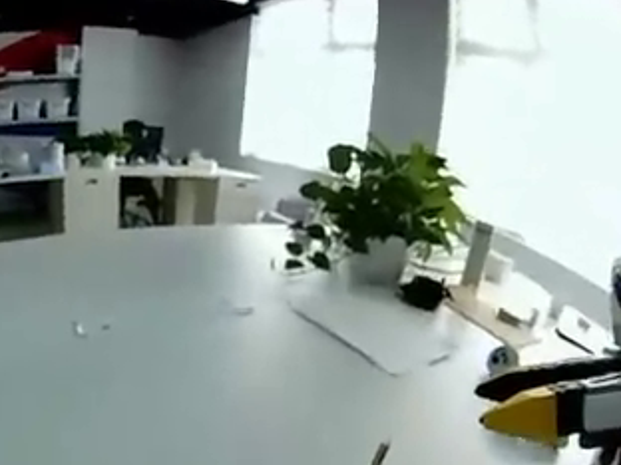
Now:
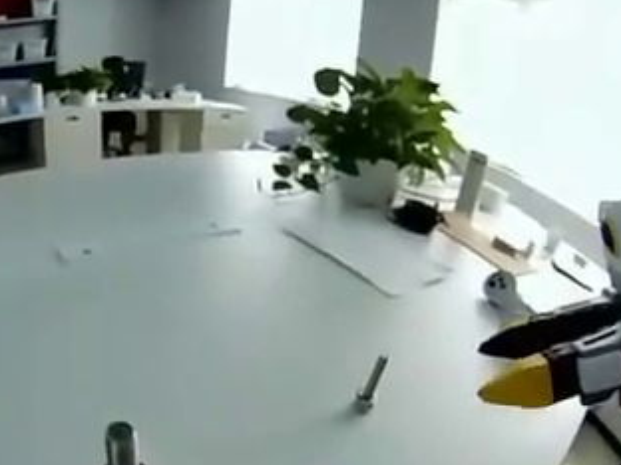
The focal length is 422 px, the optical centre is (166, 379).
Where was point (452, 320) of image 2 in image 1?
[455, 398]
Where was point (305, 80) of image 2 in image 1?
[318, 153]
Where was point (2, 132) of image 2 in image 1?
[23, 188]
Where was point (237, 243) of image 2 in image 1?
[250, 322]
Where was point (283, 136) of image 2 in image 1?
[296, 208]
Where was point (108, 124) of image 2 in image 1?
[126, 188]
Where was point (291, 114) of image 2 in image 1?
[304, 190]
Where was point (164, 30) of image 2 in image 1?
[183, 95]
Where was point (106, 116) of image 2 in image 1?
[124, 180]
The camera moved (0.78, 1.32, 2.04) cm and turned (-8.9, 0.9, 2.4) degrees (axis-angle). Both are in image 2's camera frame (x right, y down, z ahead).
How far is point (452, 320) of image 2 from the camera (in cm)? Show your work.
In image 1: (455, 398)
Lens distortion: too large to triangulate
Estimated depth ≈ 49.0 cm
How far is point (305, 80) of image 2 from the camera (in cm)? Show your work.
In image 1: (318, 153)
Lens distortion: too large to triangulate
Estimated depth ≈ 290.2 cm
